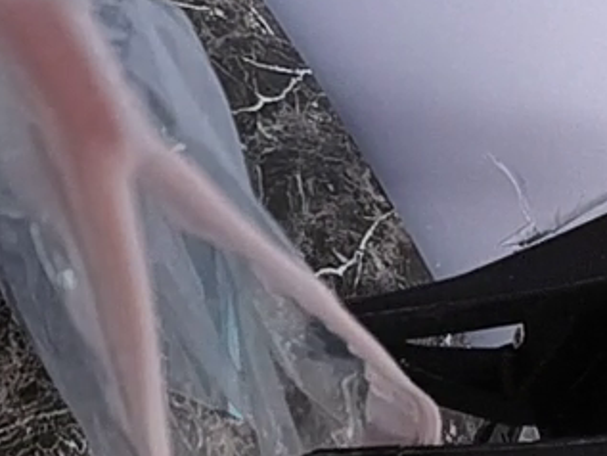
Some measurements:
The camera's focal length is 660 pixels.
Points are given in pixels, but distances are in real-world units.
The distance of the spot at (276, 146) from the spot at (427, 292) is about 45 cm.
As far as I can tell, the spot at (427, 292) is 14 cm from the camera.
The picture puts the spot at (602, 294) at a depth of 14 cm.
